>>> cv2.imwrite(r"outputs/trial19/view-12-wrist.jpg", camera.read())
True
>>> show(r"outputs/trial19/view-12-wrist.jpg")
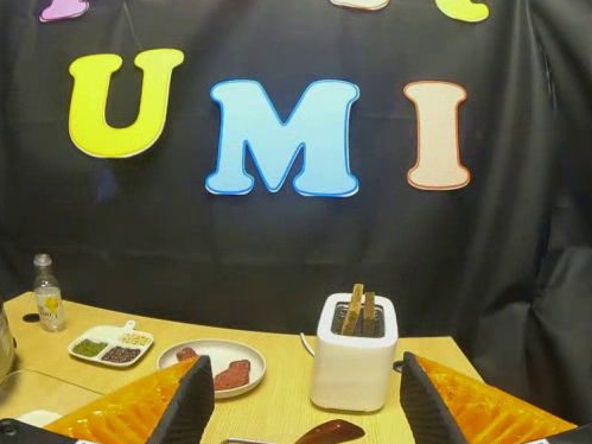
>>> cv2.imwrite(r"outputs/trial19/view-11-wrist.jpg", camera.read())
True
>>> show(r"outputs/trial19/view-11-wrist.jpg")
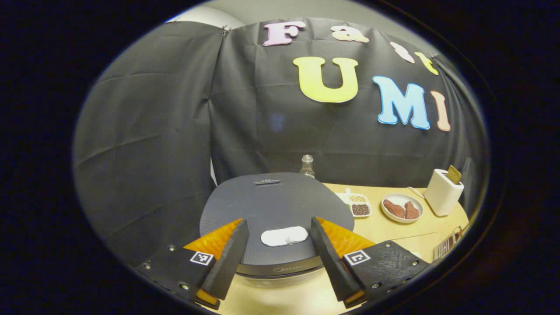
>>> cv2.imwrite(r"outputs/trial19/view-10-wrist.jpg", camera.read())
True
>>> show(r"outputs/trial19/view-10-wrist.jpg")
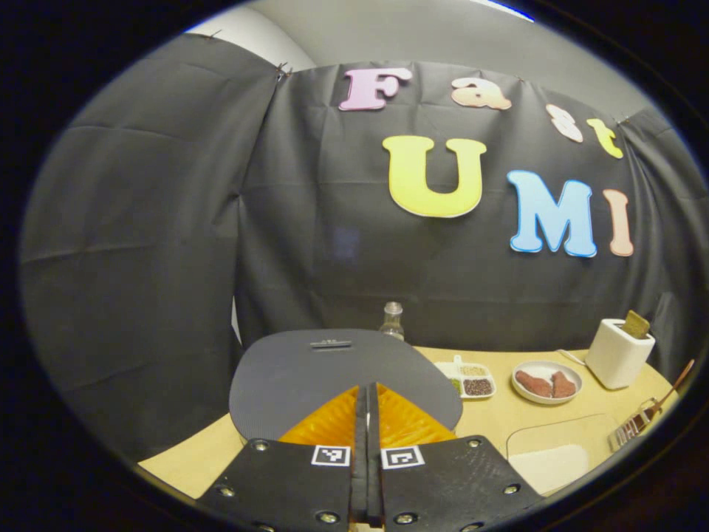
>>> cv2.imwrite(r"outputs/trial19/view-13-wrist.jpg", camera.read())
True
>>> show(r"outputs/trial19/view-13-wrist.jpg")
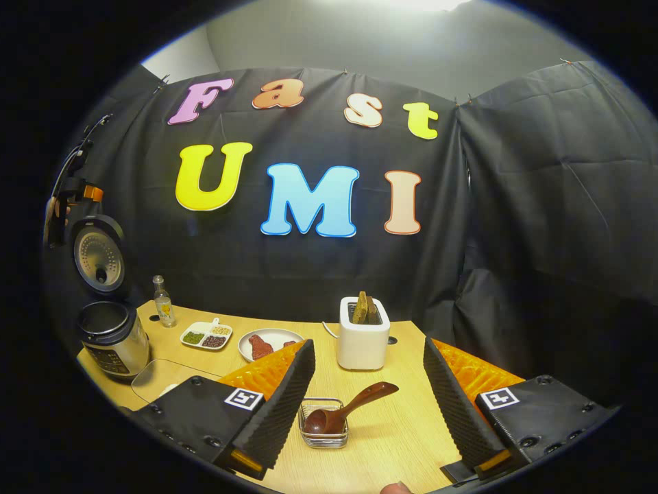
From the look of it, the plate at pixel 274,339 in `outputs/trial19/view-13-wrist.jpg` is 61.0 centimetres from the camera.
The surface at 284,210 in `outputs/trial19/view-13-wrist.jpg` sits 80.6 centimetres from the camera.
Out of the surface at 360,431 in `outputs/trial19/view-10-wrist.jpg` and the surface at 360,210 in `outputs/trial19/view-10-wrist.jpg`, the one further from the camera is the surface at 360,210 in `outputs/trial19/view-10-wrist.jpg`.
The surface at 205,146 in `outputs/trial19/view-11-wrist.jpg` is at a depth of 76.9 centimetres.
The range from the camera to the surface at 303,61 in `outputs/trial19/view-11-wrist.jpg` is 59.0 centimetres.
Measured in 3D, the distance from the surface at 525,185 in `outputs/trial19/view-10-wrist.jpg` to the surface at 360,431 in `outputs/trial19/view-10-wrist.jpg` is 87.1 centimetres.
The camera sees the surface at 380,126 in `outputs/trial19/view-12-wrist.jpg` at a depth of 86.6 centimetres.
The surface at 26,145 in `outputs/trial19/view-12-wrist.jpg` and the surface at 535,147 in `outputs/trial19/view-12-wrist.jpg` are 134.8 centimetres apart.
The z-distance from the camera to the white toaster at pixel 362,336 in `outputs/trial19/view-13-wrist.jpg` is 45.2 centimetres.
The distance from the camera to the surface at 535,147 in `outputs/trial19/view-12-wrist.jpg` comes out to 82.0 centimetres.
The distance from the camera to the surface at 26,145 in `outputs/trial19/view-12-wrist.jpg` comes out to 81.9 centimetres.
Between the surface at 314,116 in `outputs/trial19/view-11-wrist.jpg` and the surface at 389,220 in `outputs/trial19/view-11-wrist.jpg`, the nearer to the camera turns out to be the surface at 389,220 in `outputs/trial19/view-11-wrist.jpg`.
